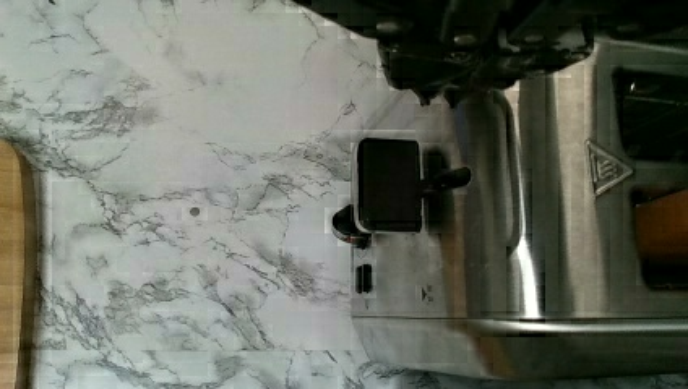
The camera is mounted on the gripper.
The range from the camera to point (630, 308) is 7in.
Of point (414, 136) and point (169, 115), the shallower in depth is point (414, 136).
Point (361, 224) has a depth from the camera of 8in.
Point (106, 76) has a depth from the camera of 13in.
The distance separating point (106, 76) and point (395, 235) is roughly 9in.
Along the camera's viewing axis, point (252, 206) is 13in out.
In this image, the depth of point (395, 235) is roughly 10in.
A string stretched from point (630, 308) to point (414, 136) would measure 4in.
